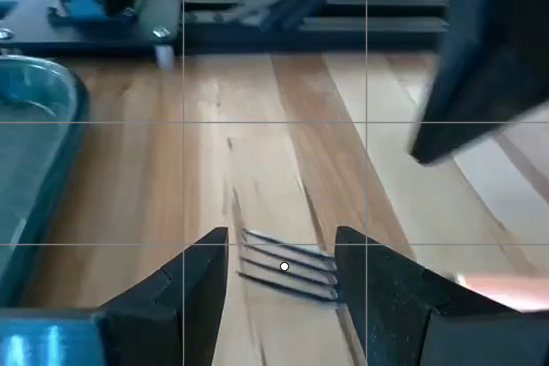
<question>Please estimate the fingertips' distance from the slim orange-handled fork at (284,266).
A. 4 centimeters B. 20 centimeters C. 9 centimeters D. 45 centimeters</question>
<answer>A</answer>
